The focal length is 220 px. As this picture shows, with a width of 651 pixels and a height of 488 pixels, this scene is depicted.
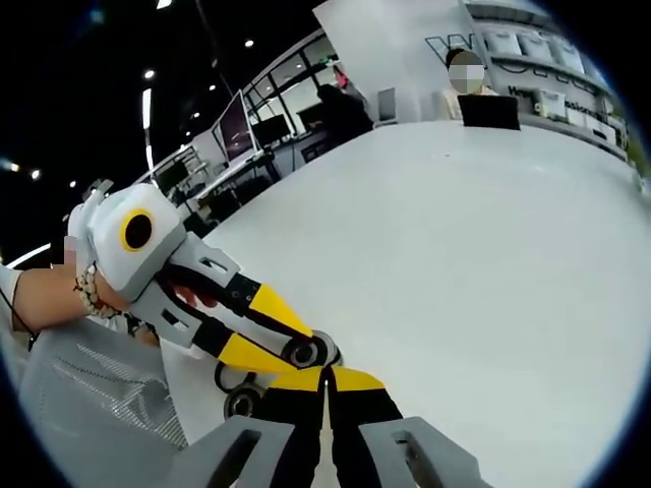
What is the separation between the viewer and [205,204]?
3167 mm

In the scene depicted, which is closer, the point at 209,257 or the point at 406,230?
the point at 209,257

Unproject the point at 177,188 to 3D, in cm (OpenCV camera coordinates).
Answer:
(-250.4, -117.4, 281.4)

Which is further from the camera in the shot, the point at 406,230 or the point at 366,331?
the point at 406,230

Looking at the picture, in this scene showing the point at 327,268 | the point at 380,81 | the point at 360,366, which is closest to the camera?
the point at 360,366

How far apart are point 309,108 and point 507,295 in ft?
11.79

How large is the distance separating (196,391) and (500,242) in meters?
0.33

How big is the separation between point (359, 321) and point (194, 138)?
5.78 meters

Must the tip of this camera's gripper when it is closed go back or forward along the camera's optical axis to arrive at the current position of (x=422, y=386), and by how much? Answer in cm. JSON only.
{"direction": "back", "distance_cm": 2.0}

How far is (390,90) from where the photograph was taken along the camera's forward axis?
1.53m

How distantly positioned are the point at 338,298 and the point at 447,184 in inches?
9.43

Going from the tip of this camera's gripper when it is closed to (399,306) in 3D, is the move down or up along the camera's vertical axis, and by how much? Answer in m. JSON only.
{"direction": "up", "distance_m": 0.025}

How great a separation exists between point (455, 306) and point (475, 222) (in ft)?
0.38

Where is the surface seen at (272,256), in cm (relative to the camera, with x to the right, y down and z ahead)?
(-7.6, -0.3, 28.9)

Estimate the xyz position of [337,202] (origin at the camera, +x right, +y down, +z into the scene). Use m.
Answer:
(0.016, -0.093, 0.347)

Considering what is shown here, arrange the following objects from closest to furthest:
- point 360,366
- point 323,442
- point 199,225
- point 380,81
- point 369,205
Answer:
point 323,442
point 360,366
point 369,205
point 380,81
point 199,225

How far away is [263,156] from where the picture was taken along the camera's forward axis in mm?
686

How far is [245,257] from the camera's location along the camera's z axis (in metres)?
0.32

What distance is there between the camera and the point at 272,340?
177 millimetres

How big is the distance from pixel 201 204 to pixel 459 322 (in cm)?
388.8

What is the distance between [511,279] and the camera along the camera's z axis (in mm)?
128

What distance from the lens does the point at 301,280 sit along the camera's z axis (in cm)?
22.6

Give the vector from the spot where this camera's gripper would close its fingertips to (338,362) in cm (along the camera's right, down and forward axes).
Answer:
(0.3, 0.9, 1.0)

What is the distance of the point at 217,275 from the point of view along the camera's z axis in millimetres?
142

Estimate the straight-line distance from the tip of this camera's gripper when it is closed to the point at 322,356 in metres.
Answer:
0.009

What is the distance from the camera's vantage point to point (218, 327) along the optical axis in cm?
12.0
